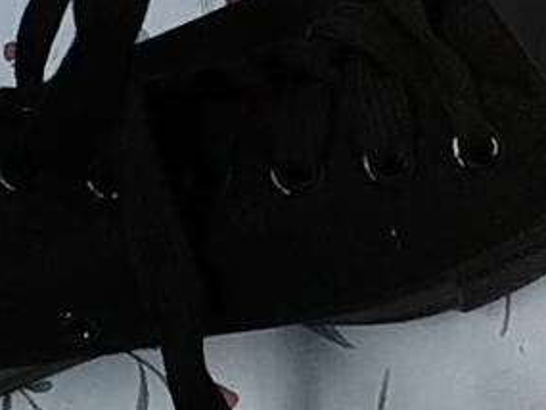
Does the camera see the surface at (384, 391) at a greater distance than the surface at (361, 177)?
yes
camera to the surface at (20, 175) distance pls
approximately 10.9 cm
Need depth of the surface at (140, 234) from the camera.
approximately 10.9 cm
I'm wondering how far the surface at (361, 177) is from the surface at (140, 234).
approximately 3.9 cm
